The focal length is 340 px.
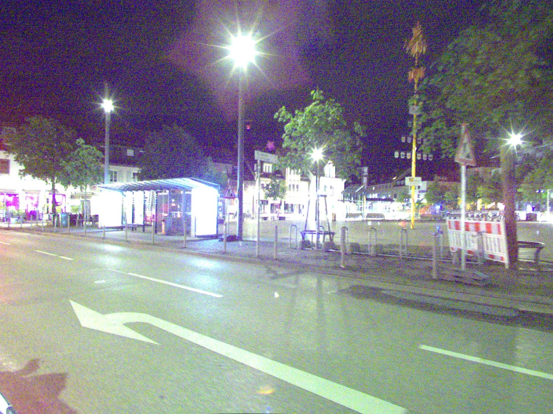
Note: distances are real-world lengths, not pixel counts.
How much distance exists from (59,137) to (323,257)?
87.3ft

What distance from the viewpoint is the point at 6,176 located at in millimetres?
32103

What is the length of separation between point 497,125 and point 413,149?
628 inches

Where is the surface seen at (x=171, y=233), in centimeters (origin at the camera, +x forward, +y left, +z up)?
(1708, 532, -129)

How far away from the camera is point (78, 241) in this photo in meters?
15.2

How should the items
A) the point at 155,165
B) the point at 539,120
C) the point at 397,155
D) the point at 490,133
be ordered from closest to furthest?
the point at 490,133
the point at 539,120
the point at 397,155
the point at 155,165

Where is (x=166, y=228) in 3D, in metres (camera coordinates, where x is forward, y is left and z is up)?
(16.78, 5.45, -1.06)

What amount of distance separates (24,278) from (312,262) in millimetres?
6650

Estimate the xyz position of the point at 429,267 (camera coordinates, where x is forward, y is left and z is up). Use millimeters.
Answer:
(8465, -3602, -1384)

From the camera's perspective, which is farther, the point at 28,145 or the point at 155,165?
the point at 155,165

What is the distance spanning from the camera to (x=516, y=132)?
8726 millimetres

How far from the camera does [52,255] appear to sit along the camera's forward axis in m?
10.2

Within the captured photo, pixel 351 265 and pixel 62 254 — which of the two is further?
pixel 62 254

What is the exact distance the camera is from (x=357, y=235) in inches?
715

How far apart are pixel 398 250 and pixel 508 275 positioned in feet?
13.1

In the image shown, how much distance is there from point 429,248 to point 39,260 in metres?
12.1

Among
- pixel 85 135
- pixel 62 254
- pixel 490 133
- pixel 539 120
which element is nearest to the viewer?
pixel 490 133

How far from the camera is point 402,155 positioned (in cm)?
2370

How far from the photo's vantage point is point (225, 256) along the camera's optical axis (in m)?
9.94

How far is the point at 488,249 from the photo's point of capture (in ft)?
29.0

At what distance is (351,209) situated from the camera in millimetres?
47636

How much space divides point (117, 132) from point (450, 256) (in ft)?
140

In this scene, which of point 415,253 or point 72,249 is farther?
point 72,249
